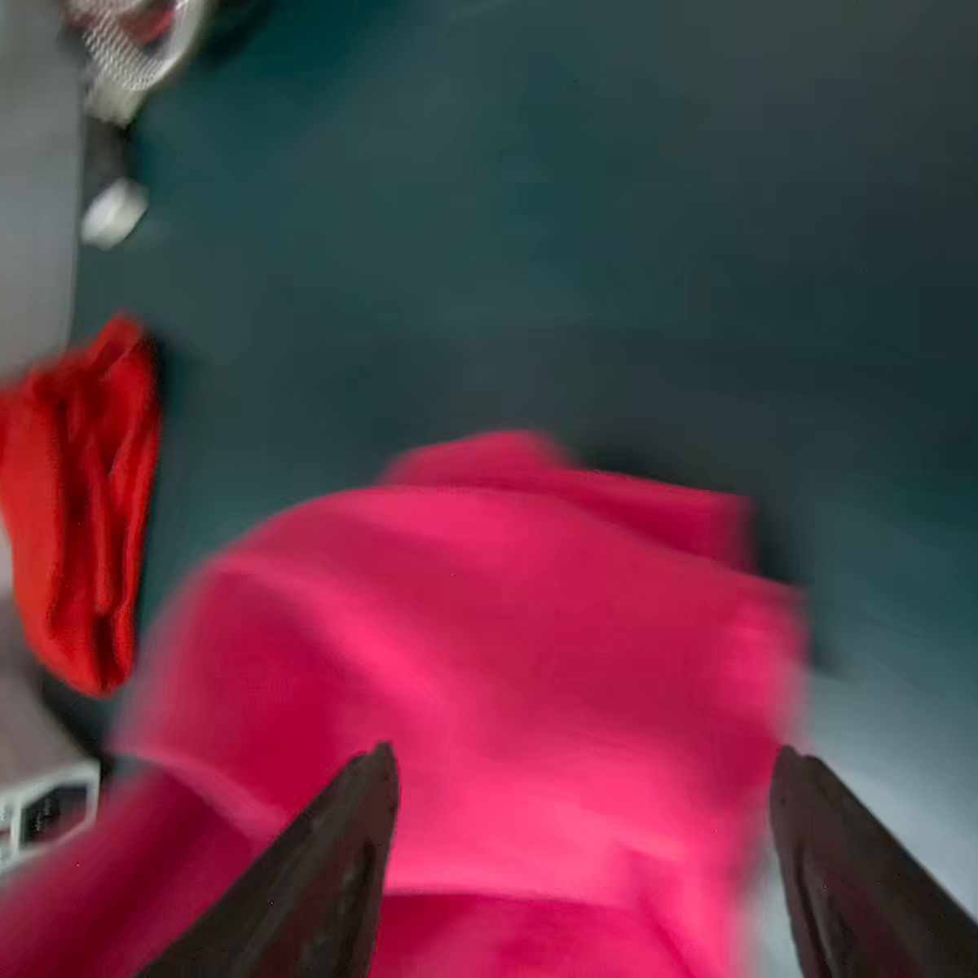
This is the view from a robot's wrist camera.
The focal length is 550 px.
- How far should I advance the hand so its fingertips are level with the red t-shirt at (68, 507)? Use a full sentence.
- Along where the gripper points, the separation between its tips and the red t-shirt at (68, 507) is 0.261 meters.
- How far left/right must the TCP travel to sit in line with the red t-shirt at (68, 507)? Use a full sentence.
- The side offset from the fingertips to the red t-shirt at (68, 507) works out to 0.337 meters left.
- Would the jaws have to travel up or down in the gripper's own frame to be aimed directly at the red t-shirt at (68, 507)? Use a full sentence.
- In the gripper frame, the vertical direction toward the red t-shirt at (68, 507) is down.
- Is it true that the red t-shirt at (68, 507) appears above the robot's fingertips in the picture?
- Yes.
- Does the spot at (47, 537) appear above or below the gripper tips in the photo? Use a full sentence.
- In the photo, the spot at (47, 537) is above the gripper tips.
